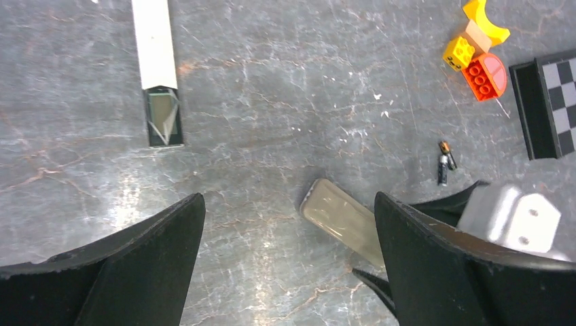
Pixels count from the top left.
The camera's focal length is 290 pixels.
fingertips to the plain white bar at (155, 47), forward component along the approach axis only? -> 16.5 centimeters
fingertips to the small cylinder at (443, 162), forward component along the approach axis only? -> 17.3 centimeters
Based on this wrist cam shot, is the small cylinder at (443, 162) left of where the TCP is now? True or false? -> False
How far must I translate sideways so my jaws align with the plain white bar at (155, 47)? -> Left: 11.9 centimeters
